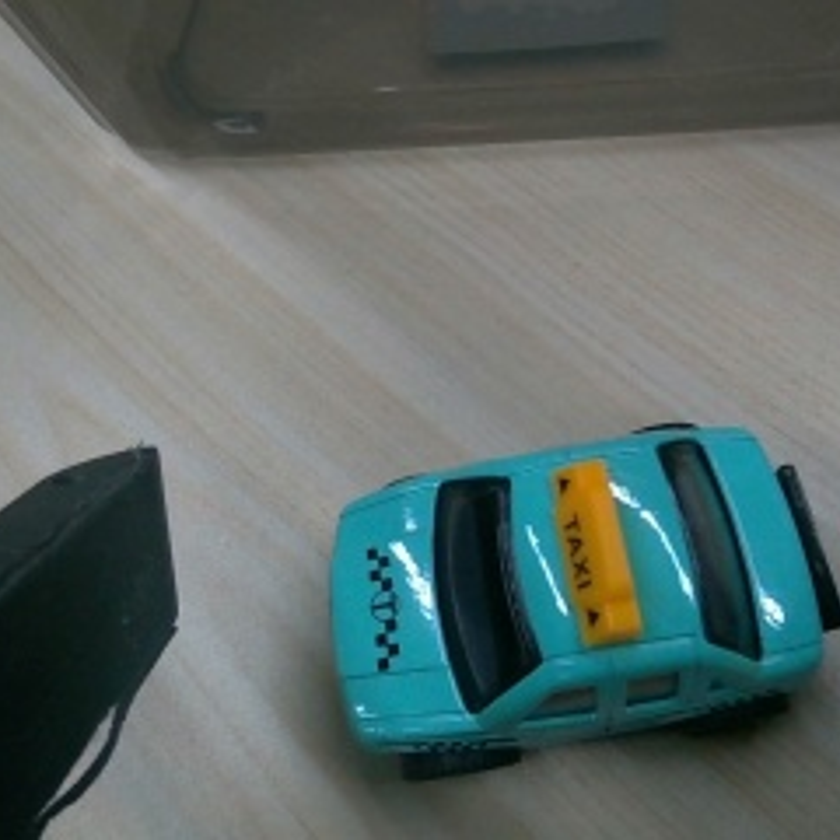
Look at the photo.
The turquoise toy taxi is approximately 3.8 cm in width.
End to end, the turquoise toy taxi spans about 6.6 cm.
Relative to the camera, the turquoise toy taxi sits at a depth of 9.5 cm.
